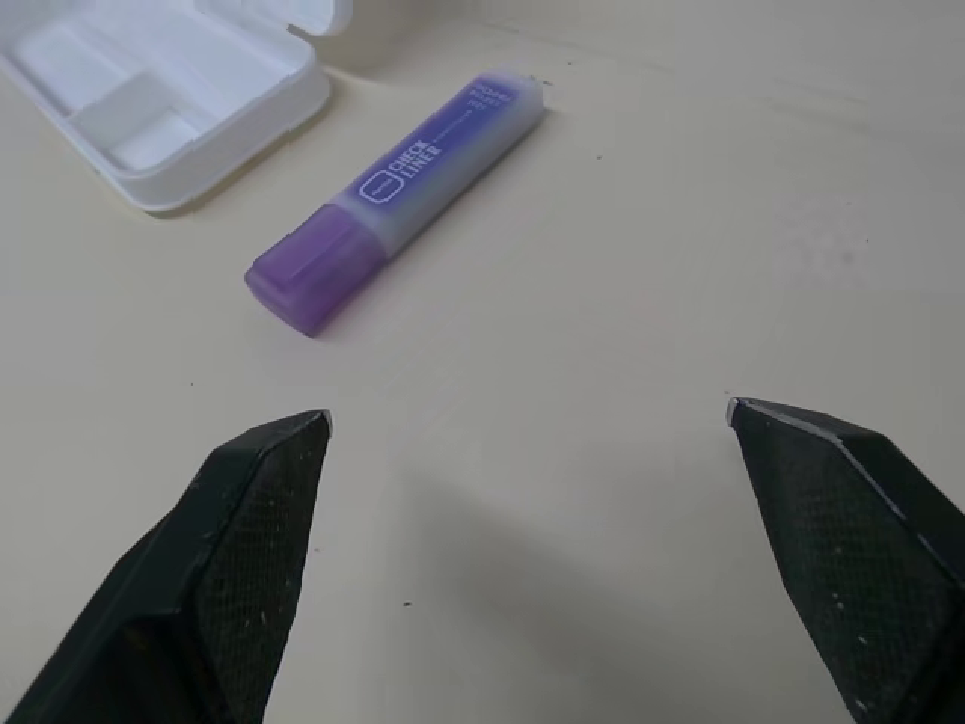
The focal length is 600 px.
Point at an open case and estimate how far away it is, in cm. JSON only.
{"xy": [174, 91], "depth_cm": 23.2}
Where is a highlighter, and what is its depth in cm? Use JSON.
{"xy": [395, 196], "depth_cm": 17.5}
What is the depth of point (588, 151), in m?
0.19
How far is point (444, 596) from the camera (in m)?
0.11
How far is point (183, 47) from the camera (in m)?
0.24
